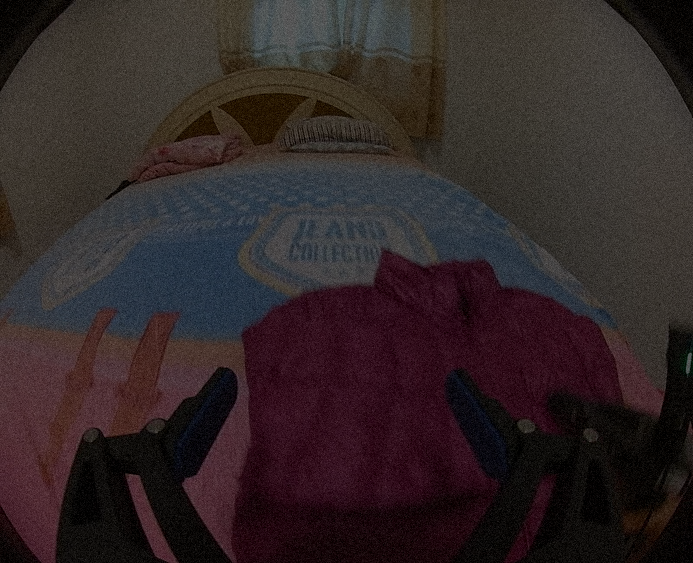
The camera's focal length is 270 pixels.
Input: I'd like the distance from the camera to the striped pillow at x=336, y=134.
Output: 122.3 centimeters.
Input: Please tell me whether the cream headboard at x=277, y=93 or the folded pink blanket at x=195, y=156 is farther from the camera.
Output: The cream headboard.
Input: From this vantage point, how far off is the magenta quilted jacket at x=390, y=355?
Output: 23.1 centimeters.
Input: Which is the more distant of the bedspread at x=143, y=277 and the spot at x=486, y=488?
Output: The bedspread at x=143, y=277.
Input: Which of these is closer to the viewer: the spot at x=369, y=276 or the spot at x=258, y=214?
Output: The spot at x=369, y=276.
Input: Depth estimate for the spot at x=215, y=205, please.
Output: 57.3 centimeters.
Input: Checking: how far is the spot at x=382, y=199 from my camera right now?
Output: 64.5 centimeters.
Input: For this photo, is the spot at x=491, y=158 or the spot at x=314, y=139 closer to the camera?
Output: The spot at x=314, y=139.
